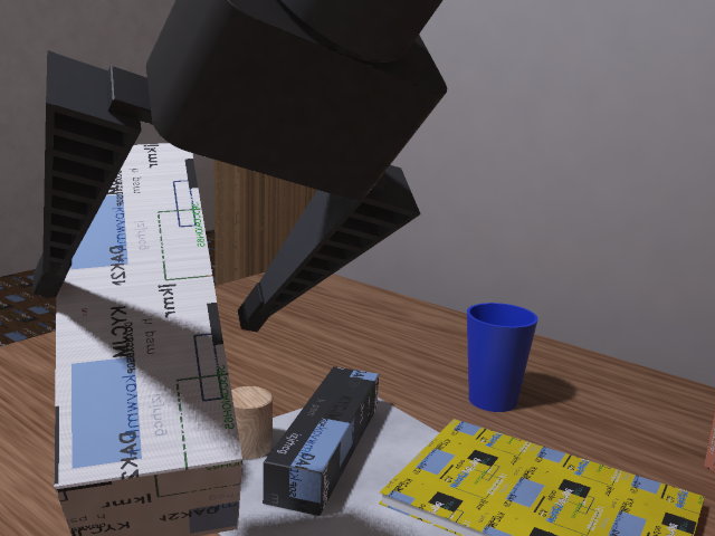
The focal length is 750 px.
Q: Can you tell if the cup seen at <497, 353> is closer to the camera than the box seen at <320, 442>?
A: No
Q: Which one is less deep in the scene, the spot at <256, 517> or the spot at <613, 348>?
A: The spot at <256, 517>
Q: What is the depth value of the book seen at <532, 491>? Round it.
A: 0.62 m
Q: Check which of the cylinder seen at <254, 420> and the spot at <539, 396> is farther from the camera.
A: The spot at <539, 396>
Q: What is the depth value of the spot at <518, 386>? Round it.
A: 0.77 m
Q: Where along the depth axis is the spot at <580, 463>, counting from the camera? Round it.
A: 0.66 m
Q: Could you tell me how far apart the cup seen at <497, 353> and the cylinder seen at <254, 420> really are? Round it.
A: 0.25 m
